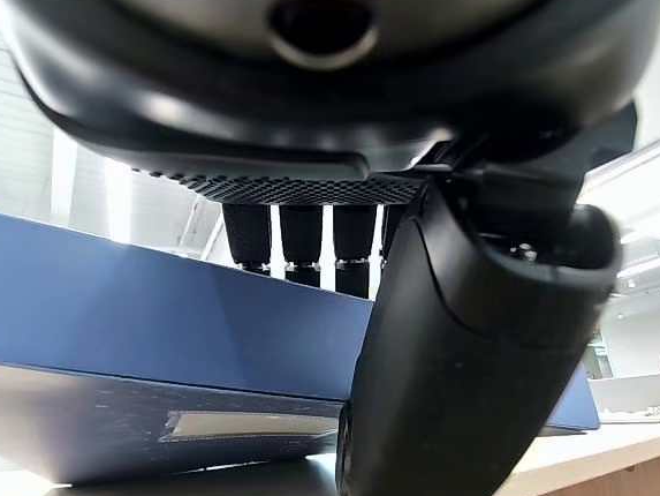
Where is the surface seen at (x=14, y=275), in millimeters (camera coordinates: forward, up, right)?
(82, -6, -74)

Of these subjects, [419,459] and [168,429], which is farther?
[168,429]

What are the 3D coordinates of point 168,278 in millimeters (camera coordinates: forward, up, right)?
(93, -8, -43)

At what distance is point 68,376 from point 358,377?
64mm

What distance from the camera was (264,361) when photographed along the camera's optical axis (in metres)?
0.093

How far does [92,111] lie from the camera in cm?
5.4

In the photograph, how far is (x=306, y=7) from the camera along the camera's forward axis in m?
0.044

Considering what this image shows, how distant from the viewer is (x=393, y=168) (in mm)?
62

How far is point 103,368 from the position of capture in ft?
0.257

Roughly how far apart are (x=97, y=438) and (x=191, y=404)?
0.202 feet

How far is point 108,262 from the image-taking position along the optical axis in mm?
89

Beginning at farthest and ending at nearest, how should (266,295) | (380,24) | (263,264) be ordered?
(263,264)
(266,295)
(380,24)

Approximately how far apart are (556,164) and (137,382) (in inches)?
3.72

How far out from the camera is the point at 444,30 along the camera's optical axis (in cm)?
4.6

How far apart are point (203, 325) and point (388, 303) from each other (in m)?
0.052

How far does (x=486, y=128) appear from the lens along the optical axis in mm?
54

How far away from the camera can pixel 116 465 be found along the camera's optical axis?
172 mm

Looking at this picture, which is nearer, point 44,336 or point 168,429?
point 44,336

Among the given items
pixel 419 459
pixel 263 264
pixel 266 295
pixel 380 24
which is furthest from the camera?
pixel 263 264

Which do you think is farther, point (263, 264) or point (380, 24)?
point (263, 264)

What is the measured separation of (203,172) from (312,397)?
0.064 metres

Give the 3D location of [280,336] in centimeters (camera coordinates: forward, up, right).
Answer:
(9.8, -2.5, -1.4)
